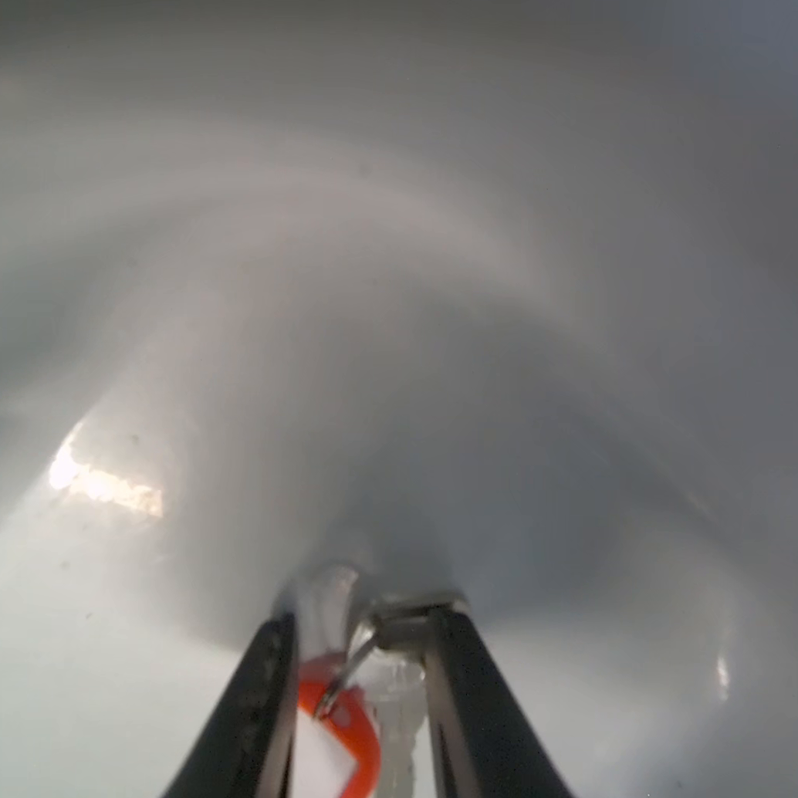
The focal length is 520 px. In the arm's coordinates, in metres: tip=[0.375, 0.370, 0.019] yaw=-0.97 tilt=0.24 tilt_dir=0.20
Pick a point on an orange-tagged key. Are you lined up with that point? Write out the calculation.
Orange-tagged key: at (349, 711)
Where the gripper would land: (347, 669)
Offset right in the image: about 0.000 m
Offset up in the image: about -0.005 m
Image right, in the arm's axes = (cos(yaw), sin(yaw)) = (cos(-0.97), sin(-0.97)) = (0.565, -0.825)
Image up, in the arm's axes = (-sin(yaw), cos(yaw)) = (0.825, 0.565)
Move = offset right * image right + offset up * image up = 0.000 * (0.565, -0.825) + (-0.005) * (0.825, 0.565) = (-0.004, -0.003) m
New position = tip + move = (0.375, 0.370) + (-0.004, -0.003) = (0.371, 0.367) m
Length of the move = sqrt((-0.004)^2 + (-0.003)^2) = 0.005 m
Lined up (within 0.02 m)? 0.005 < 0.02, so yes
